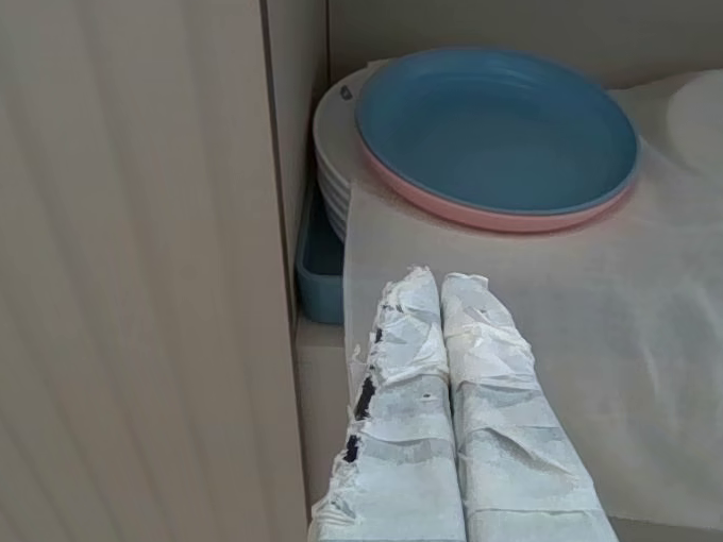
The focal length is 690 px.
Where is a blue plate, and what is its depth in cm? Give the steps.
Location: (490, 126)
Edge pixels: (358, 108), (637, 154)
Span in the image = √((637 − 358)² + (154 − 108)²) = 283 px
Actual span ≈ 19.5 cm
Depth = focal length × actual span ÷ span in the image = 690 × 19.5 ÷ 283 = 47.5 cm
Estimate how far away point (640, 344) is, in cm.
44.6
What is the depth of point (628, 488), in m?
0.526
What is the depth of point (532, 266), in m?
0.429
